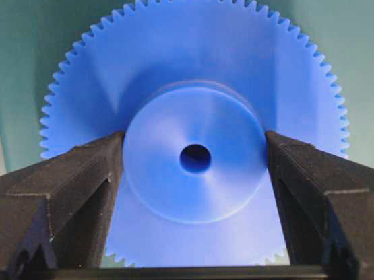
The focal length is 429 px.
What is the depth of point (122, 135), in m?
0.166
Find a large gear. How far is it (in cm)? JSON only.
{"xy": [202, 190], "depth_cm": 16.3}
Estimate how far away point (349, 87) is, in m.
0.183
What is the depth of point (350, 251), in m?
0.080
